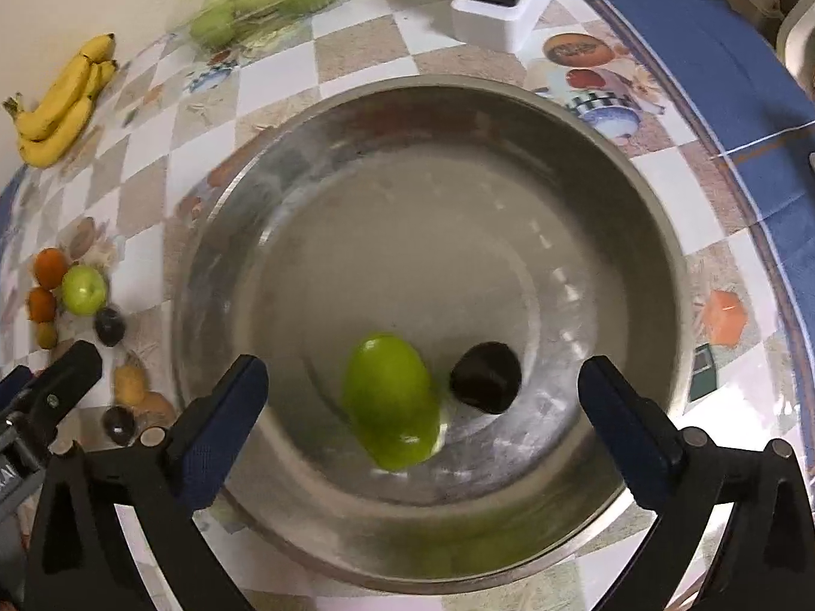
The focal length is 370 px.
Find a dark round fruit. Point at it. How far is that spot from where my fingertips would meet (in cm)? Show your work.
Where the fingertips would meet: pixel (423, 354), depth ≈ 12.9 cm
Dark round fruit: pixel (485, 384), depth ≈ 13.0 cm
Forward = object depth − fingertip depth = 13.0 − 12.9 = 0.1 cm
Right of the fingertips ≈ 2.3 cm
Down from the fingertips ≈ 1.3 cm
Straight-line distance = √(forward² + right² + down²) = √(0.1² + 2.3² + 1.3²) = 2.6 cm
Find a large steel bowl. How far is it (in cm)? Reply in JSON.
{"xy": [650, 225], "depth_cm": 13.2}
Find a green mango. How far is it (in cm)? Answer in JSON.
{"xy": [393, 402], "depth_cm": 12.4}
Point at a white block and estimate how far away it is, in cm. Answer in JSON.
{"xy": [508, 24], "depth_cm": 19.5}
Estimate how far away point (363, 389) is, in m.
0.130
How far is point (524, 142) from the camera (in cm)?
17.0
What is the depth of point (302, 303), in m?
0.178
